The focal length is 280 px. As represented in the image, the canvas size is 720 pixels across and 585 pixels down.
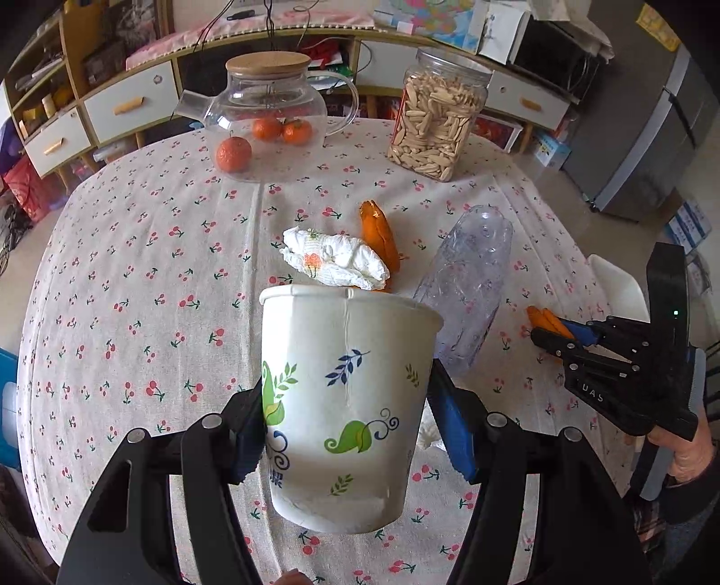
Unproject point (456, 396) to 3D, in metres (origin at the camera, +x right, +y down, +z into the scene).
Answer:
(0.036, 0.034, 0.088)

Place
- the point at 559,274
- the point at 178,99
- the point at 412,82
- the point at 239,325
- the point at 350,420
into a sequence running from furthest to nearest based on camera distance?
the point at 178,99, the point at 559,274, the point at 412,82, the point at 239,325, the point at 350,420

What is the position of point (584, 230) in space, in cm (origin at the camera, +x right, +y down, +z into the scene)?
(96.6, -28.2, 83.8)

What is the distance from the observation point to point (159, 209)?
0.24 meters

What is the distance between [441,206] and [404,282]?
0.358ft

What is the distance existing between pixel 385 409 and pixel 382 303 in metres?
0.03

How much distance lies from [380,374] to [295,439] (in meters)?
0.03

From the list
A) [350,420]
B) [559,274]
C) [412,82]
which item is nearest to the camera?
[350,420]

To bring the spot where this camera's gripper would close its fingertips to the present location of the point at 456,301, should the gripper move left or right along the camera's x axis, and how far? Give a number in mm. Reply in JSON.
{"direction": "right", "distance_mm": 66}

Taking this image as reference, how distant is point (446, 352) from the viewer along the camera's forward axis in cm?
15.4

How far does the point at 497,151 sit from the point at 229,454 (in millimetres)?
509

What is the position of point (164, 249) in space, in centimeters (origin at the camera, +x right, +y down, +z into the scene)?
(-18.0, -4.6, 21.7)

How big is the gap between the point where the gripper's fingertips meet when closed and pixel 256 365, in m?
0.08

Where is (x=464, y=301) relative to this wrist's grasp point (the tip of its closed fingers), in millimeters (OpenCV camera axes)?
(72, -32, 39)

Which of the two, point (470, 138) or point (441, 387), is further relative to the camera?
point (470, 138)

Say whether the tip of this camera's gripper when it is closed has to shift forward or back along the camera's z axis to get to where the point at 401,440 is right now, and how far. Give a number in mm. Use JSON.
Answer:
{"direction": "back", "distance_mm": 47}

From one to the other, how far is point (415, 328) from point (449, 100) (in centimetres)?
25.4

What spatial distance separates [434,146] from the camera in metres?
0.28

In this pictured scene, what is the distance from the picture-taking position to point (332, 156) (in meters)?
0.30

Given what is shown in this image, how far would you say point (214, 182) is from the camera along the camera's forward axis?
260 mm

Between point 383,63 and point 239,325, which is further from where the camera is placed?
point 383,63

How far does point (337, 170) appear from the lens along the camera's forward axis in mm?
290

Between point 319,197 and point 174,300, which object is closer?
point 174,300

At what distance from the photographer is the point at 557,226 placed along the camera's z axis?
1.030 ft

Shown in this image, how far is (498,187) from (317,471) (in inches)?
14.73

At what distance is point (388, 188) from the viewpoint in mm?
279

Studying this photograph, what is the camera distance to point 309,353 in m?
0.08
